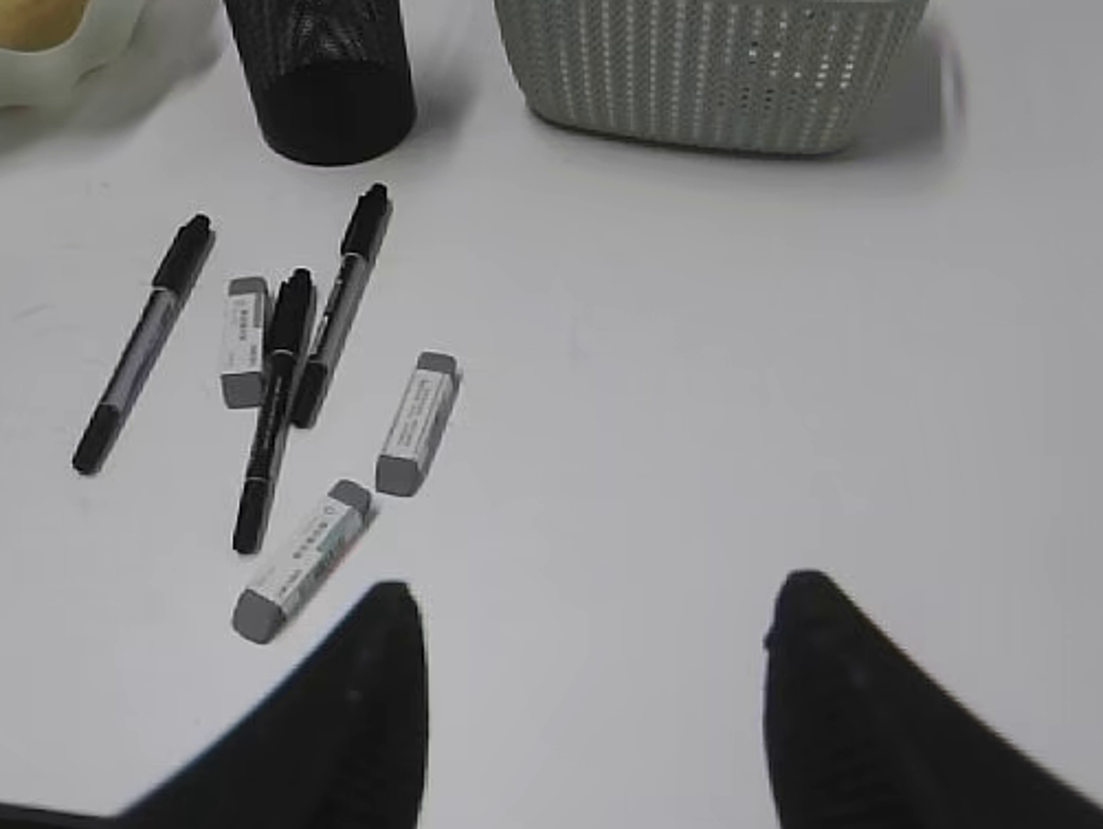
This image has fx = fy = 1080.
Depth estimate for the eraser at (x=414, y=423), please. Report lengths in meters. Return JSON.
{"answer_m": 0.398}

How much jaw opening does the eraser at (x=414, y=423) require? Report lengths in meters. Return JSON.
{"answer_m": 0.019}

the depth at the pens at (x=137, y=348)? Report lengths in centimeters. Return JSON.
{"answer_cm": 42.4}

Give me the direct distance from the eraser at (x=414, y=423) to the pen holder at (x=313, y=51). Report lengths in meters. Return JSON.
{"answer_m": 0.175}

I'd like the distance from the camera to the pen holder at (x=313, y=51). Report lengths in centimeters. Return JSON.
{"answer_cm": 45.6}

